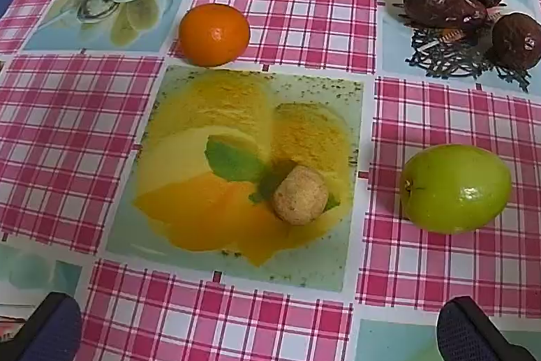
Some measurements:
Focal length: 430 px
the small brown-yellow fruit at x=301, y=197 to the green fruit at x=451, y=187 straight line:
6.4 centimeters
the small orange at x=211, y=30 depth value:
21.7 centimeters
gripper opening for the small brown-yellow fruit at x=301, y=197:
2.2 centimeters
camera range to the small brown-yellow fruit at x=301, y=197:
18.3 centimeters
